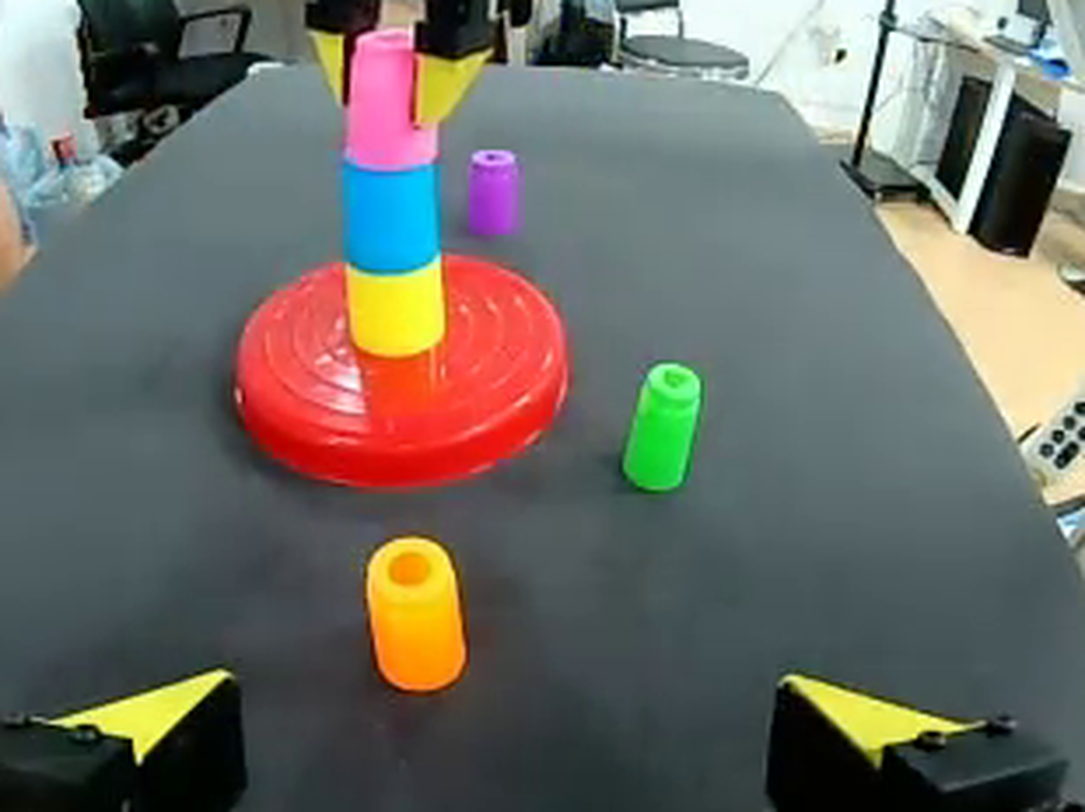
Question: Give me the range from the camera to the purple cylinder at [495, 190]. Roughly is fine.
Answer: The depth of the purple cylinder at [495, 190] is 48 cm.

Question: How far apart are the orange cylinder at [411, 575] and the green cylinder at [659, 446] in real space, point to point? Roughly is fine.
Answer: The 3D distance between the orange cylinder at [411, 575] and the green cylinder at [659, 446] comes to 13 cm.

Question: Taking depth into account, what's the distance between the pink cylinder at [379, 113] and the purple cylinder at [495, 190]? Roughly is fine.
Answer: The straight-line distance between the pink cylinder at [379, 113] and the purple cylinder at [495, 190] is 21 cm.

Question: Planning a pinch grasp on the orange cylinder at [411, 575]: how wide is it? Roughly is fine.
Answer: The breadth of the orange cylinder at [411, 575] is about 3 cm.

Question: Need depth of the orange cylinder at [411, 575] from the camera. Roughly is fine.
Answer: The distance from the camera to the orange cylinder at [411, 575] is 23 cm.

